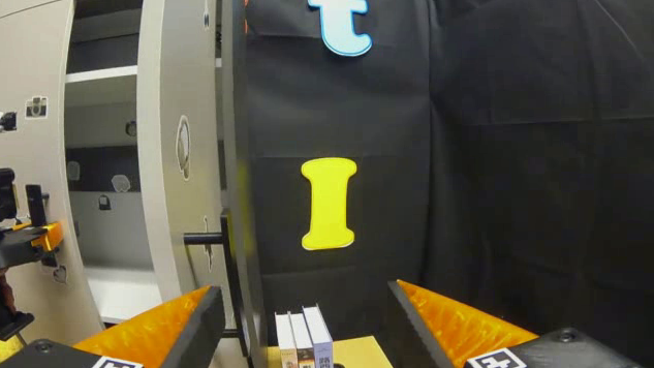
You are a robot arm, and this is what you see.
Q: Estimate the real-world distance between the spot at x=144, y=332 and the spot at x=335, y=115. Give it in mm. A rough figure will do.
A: 953
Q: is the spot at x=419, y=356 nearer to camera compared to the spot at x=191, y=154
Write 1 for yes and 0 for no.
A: 1
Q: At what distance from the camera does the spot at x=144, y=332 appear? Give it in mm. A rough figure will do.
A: 98
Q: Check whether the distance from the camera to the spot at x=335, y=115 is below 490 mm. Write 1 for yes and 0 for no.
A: 0
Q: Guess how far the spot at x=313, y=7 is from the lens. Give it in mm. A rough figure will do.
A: 928
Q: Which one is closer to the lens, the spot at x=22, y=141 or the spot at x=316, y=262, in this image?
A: spot at x=22, y=141
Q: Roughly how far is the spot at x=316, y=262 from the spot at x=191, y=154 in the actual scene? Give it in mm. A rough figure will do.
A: 842
